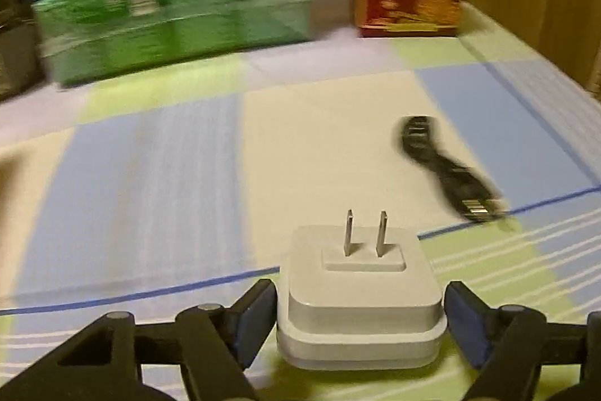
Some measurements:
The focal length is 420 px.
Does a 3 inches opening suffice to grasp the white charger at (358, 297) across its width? yes
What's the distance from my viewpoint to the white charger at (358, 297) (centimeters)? 12.7
